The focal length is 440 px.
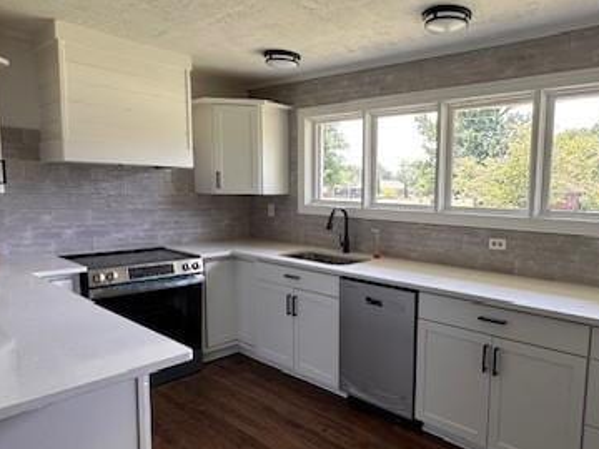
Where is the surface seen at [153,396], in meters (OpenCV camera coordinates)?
(-0.92, 1.15, 3.15)

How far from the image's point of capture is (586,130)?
2319 millimetres

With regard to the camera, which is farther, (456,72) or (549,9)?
(456,72)

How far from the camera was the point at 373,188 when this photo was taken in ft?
11.6

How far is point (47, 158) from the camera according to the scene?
131 inches

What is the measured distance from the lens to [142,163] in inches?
134

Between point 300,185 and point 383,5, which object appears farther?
point 300,185

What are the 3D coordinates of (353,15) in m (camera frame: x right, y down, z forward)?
(0.32, -1.16, 2.46)

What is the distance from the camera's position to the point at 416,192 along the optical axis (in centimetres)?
326

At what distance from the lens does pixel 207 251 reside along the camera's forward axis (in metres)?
3.64

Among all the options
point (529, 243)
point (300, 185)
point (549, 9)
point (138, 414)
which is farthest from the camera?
point (300, 185)

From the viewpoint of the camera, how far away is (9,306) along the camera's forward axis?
2.11m

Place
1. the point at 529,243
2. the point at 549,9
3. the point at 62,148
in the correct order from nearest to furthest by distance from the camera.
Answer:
the point at 549,9 < the point at 529,243 < the point at 62,148

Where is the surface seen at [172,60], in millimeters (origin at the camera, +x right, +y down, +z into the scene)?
(-864, -1180, 3459)

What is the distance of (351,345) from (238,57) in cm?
229

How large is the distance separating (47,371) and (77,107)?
2.21 metres

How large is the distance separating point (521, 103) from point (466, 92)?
0.38m

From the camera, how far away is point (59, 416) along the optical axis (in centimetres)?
150

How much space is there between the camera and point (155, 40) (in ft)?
10.6

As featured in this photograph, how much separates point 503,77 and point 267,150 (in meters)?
2.06

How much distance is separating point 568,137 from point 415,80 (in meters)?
1.18

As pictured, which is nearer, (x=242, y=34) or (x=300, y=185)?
(x=242, y=34)

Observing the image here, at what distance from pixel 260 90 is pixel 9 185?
213cm
